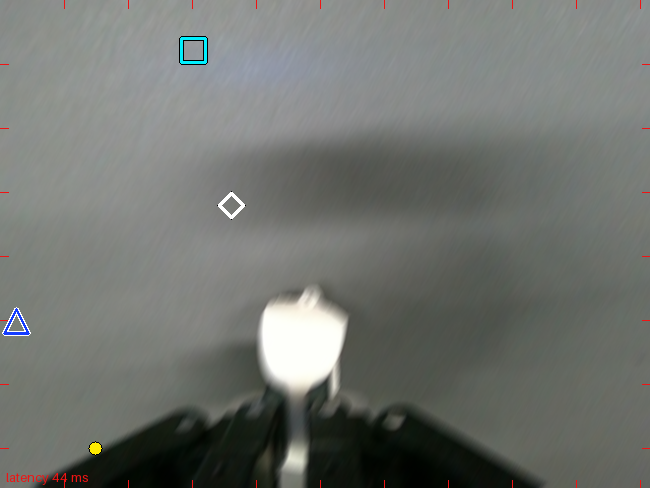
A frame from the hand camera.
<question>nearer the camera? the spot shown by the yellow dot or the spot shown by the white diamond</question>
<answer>The spot shown by the white diamond, I think.</answer>
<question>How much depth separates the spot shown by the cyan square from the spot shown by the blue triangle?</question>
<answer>By about 0.028 m.</answer>
